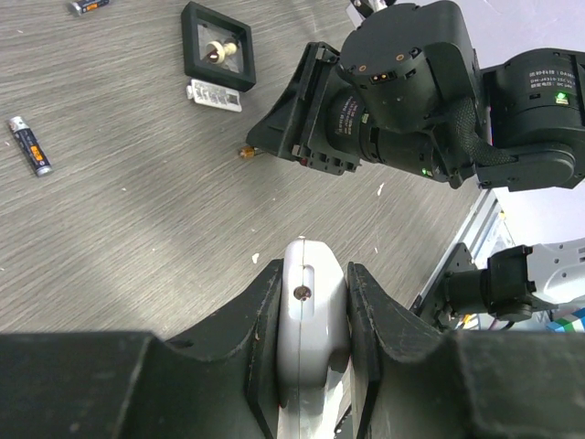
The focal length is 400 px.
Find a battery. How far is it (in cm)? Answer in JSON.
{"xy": [21, 132], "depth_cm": 26.8}
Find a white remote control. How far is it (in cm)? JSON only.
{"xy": [218, 96], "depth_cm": 39.1}
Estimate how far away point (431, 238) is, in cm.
61.0
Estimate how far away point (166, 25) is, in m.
0.37
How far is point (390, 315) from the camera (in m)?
0.09
